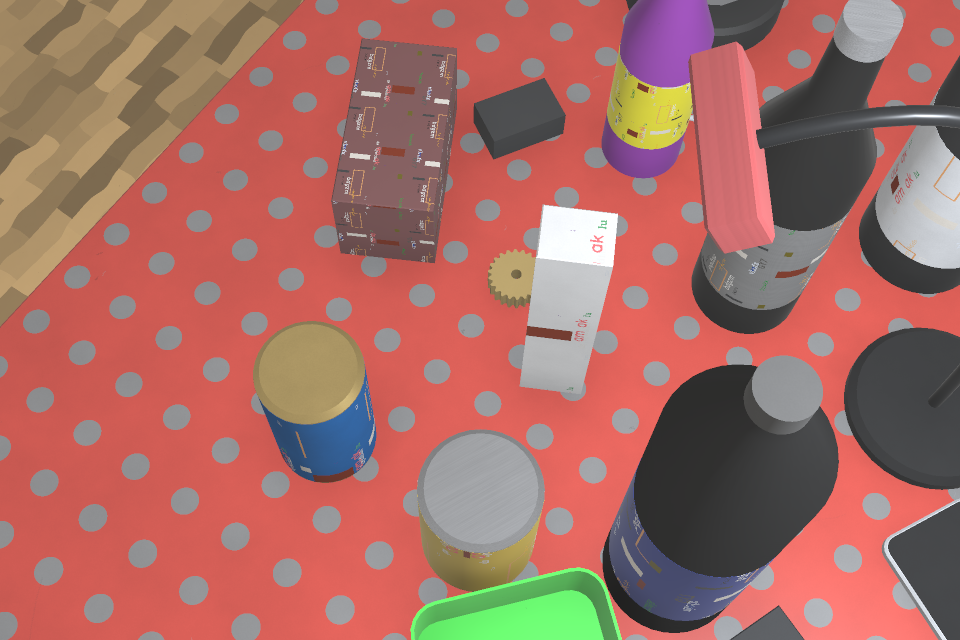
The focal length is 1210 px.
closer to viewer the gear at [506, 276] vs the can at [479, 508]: can
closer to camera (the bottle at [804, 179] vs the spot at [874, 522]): bottle at [804, 179]
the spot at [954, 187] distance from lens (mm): 764
